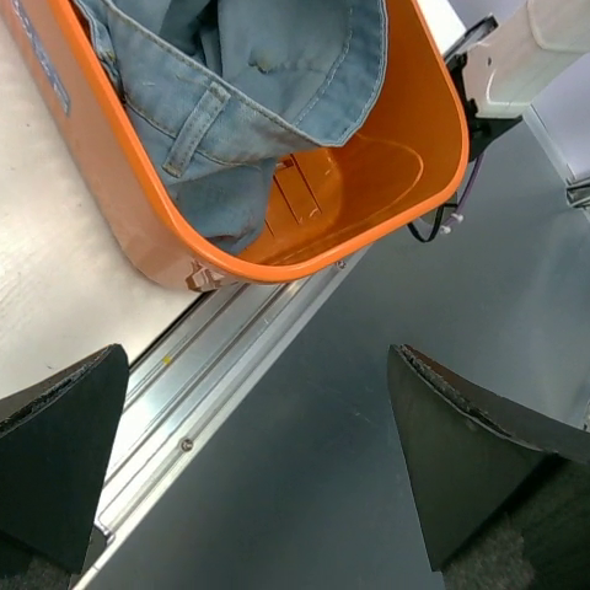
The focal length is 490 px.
Does the end effector need a leftward or rightward shift to align with the denim garment @ (235,111)? Return JSON.
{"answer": "left"}
Tell me whether the orange basket @ (339,199) sits left of the fingers. Return JSON.
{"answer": false}
How far off is the orange basket @ (339,199) from whoever took this picture? [centimetres] Round it. Return JSON.
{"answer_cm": 50}
